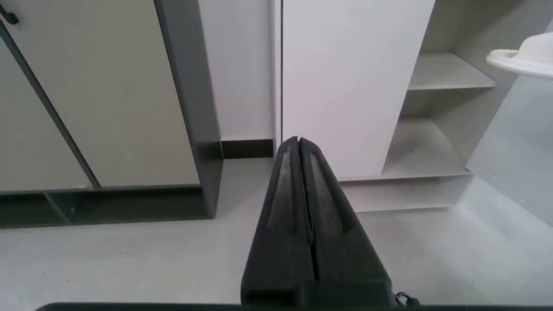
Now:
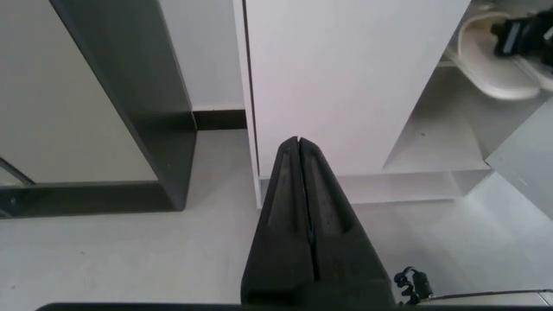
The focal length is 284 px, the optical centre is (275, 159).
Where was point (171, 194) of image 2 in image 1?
[207, 200]
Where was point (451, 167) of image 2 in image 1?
[438, 172]
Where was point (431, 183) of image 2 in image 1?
[425, 193]
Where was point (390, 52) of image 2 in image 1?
[376, 74]
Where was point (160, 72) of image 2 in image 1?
[204, 103]
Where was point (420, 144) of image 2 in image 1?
[411, 157]
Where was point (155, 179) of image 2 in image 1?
[197, 183]
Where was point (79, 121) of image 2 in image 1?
[152, 128]
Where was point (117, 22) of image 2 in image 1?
[187, 60]
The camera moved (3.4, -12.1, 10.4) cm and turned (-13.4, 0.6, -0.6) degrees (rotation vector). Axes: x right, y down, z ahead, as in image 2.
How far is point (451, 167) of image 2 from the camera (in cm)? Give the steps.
In image 1: (438, 172)
Lens distortion: small
Corrected for the turn = (438, 172) rotated by (13.4, -0.6, 0.6) degrees = (437, 107)
Shift in y = 107 − 167 = -60 px
Pixels from centre = 107 − 159 = -52 px
Depth = (focal length × move down − pixels from centre × move ahead) ÷ shift = (284 × (-12.1) − (-52) × 10.4) ÷ (-60) = (-3436.4 − (-540.8)) ÷ (-60) = -2895.6 ÷ (-60) = 48.3 cm
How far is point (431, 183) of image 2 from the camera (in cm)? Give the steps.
In image 1: (425, 193)
Lens distortion: small
Corrected for the turn = (425, 193) rotated by (13.4, -0.6, 0.6) degrees = (421, 128)
Shift in y = 128 − 183 = -55 px
Pixels from centre = 128 − 159 = -31 px
Depth = (focal length × move down − pixels from centre × move ahead) ÷ shift = (284 × (-12.1) − (-31) × 10.4) ÷ (-55) = (-3436.4 − (-322.4)) ÷ (-55) = -3114 ÷ (-55) = 56.6 cm
